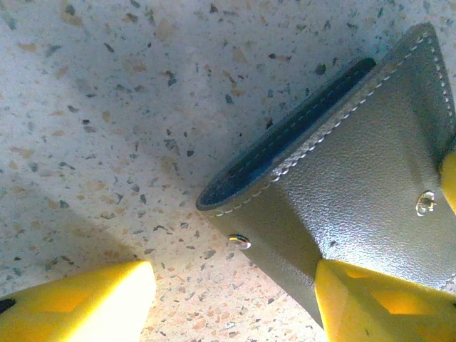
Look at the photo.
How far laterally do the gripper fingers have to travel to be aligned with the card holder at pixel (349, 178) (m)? right by 0.034 meters
